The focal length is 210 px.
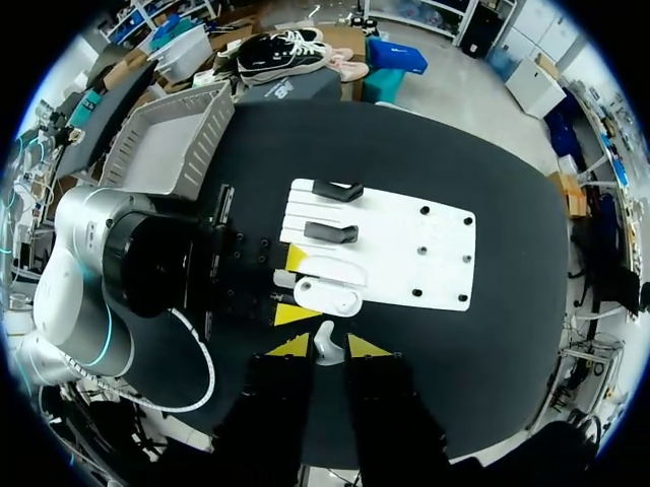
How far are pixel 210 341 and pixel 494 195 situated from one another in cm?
56.1

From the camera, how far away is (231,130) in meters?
0.335

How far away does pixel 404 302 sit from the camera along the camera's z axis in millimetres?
282

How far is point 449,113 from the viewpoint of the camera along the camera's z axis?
1138 mm

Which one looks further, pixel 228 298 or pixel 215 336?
pixel 215 336

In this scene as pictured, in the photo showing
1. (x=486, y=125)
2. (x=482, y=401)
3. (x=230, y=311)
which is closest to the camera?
(x=230, y=311)

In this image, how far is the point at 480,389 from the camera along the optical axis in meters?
0.266

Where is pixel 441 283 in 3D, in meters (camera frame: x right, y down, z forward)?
(0.164, 0.042, 0.282)

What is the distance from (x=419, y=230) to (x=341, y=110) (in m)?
0.260

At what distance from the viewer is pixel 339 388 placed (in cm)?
28.0

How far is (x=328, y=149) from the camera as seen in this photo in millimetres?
319

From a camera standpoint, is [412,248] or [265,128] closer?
[412,248]

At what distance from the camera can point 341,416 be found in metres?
0.274

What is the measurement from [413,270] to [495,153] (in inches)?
12.99

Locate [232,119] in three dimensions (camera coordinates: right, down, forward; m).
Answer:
(-0.198, -0.276, 0.339)

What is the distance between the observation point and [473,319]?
0.921 feet

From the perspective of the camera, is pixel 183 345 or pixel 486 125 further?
pixel 486 125

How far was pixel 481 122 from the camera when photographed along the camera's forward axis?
113.1cm

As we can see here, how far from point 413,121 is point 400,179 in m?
0.141

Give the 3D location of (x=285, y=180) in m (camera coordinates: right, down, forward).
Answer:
(-0.068, -0.117, 0.315)

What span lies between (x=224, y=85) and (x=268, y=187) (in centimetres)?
22.8

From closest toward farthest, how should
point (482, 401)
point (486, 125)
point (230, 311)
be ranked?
point (230, 311)
point (482, 401)
point (486, 125)

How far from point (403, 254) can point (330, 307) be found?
0.177 m
